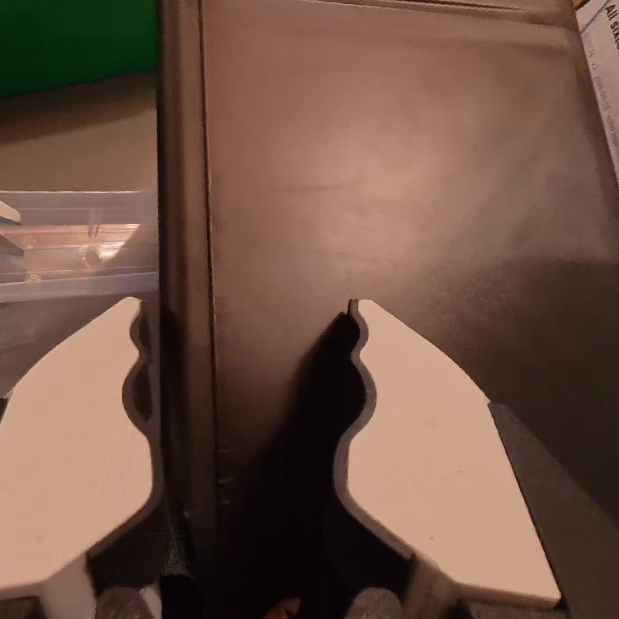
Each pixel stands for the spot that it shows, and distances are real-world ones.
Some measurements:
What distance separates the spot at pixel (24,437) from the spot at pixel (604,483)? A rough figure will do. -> The real-world distance between the spot at pixel (24,437) and the spot at pixel (604,483) is approximately 16 centimeters.
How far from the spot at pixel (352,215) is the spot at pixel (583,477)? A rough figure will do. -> From the spot at pixel (583,477) to the spot at pixel (352,215) it is 11 centimeters.
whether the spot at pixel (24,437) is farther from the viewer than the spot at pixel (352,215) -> Nope.
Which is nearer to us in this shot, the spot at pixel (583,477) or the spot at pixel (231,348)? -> In the depth comparison of the spot at pixel (583,477) and the spot at pixel (231,348), the closer one is the spot at pixel (231,348).
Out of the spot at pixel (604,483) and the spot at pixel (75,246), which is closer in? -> Of the spot at pixel (604,483) and the spot at pixel (75,246), the lower depth value goes to the spot at pixel (604,483).
